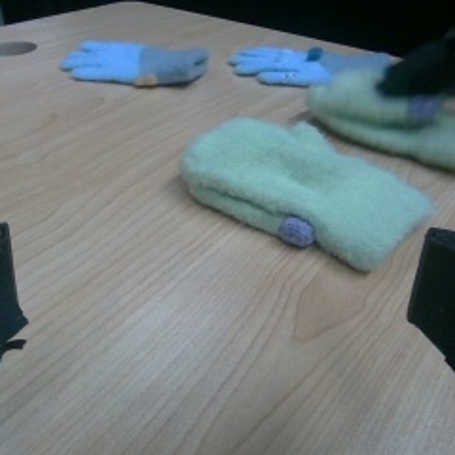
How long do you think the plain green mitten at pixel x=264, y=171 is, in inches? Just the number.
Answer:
4
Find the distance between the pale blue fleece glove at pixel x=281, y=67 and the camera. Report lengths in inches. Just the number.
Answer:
14
